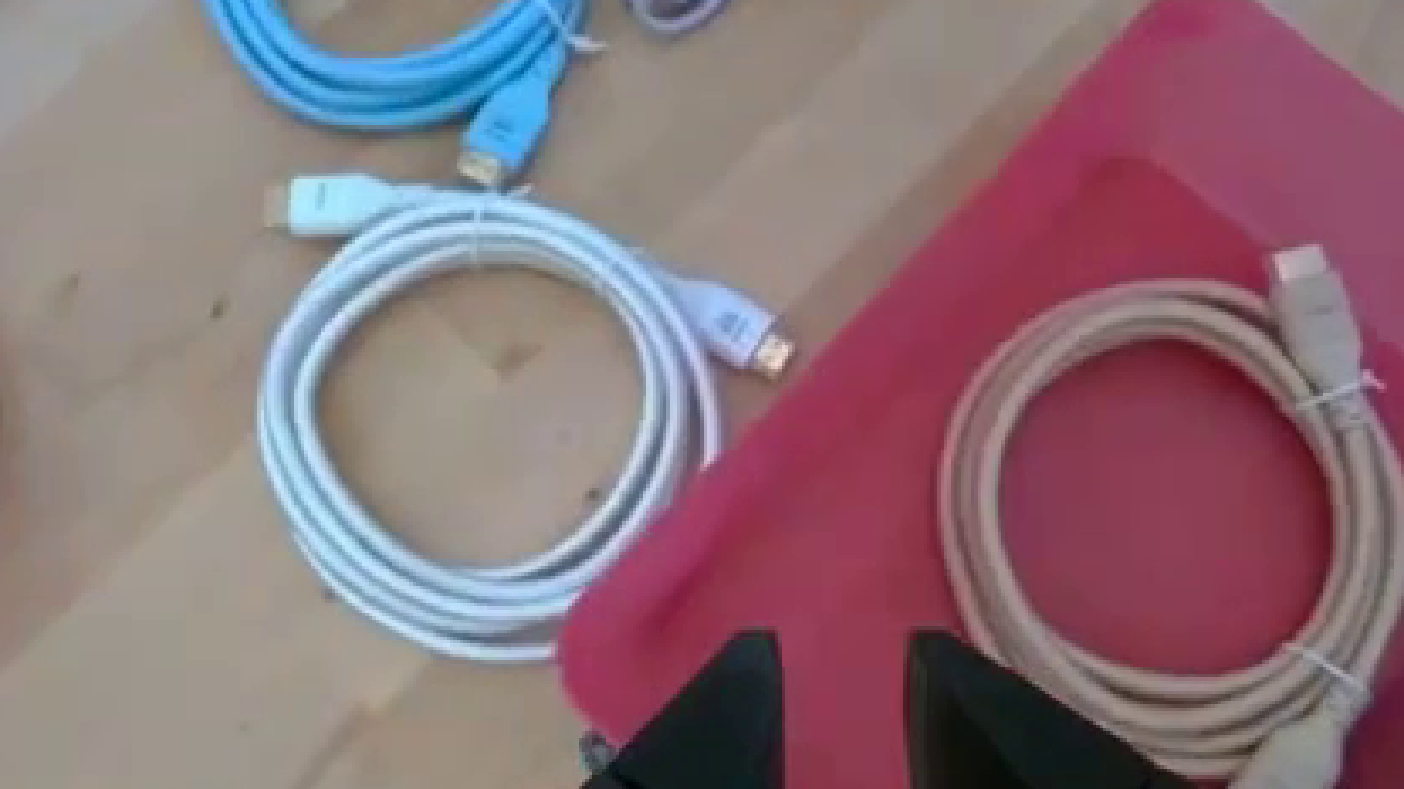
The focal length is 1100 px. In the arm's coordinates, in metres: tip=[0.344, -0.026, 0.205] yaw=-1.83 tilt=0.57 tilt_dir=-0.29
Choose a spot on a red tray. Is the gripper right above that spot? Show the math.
Red tray: at (1172, 160)
Going straight down, the gripper lands at: (761, 704)
Gap right in the picture ≈ 0.131 m
Gap up in the picture ≈ 0.168 m
Picture right, in the arm's axes = (cos(yaw), sin(yaw)) = (cos(-1.83), sin(-1.83)) = (-0.256, -0.967)
Picture up, in the arm's axes = (-sin(yaw), cos(yaw)) = (0.967, -0.256)
Move = gap right × picture right + gap up × picture up = 0.131 × (-0.256, -0.967) + 0.168 × (0.967, -0.256) = (0.129, -0.170) m
Goal = tip + move = (0.344, -0.026) + (0.129, -0.170) = (0.473, -0.196) m
Length of the move = √(0.129² + (-0.170)²) = 0.213 m
Lined up (within 0.02 m)? 0.213 ≥ 0.02, so no
